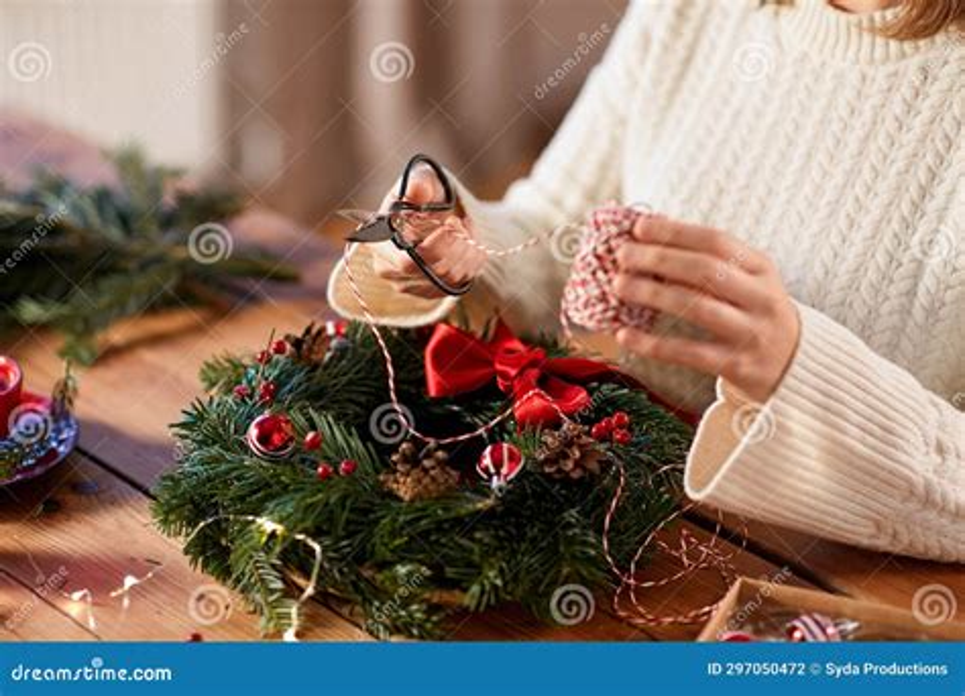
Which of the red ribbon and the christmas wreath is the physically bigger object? Looks like the christmas wreath.
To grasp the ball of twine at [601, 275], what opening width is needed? Close to 5.7 cm.
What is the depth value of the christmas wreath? Approximately 118.2 cm.
